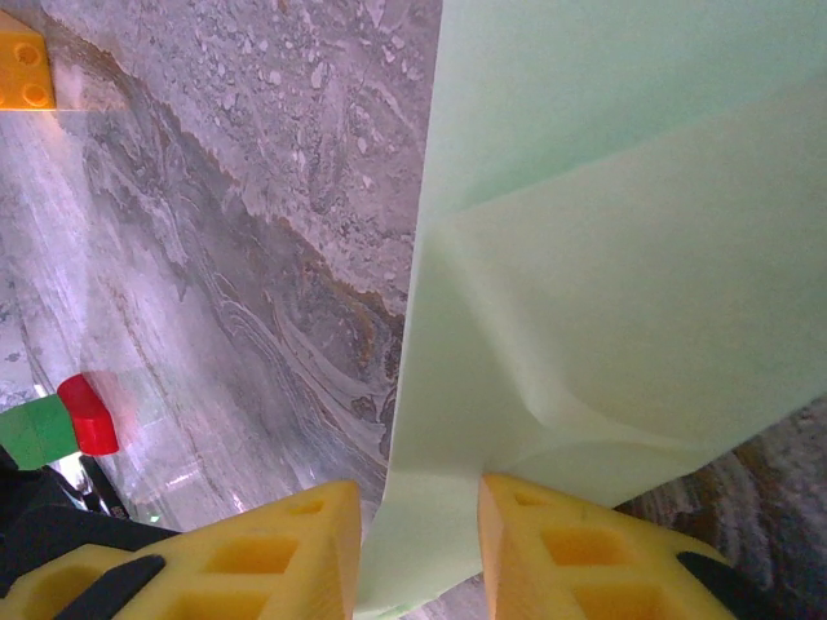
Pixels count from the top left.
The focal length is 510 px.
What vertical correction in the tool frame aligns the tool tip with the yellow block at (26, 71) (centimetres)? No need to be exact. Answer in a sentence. Go 7 cm up.
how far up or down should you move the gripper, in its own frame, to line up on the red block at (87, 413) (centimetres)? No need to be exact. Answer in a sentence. Move 13 cm down.
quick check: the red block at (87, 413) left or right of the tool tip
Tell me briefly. Left.
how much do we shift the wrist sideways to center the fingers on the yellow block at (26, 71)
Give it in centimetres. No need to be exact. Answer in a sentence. It's 17 cm left.
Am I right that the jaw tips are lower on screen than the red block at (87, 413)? Yes.
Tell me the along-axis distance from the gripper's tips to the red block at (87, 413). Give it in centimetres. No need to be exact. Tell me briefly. 20 cm ahead.
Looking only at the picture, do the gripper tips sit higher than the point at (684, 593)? Yes.
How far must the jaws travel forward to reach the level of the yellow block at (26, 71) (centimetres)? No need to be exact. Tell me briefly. Still 18 cm.
